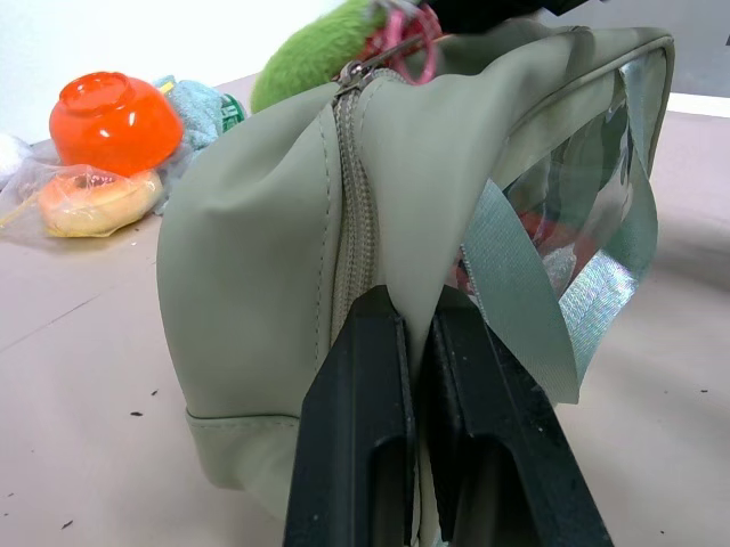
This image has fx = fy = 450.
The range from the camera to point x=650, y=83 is 0.186 meters.
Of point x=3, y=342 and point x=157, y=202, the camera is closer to point x=3, y=342.
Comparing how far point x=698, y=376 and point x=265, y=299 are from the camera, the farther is point x=698, y=376.
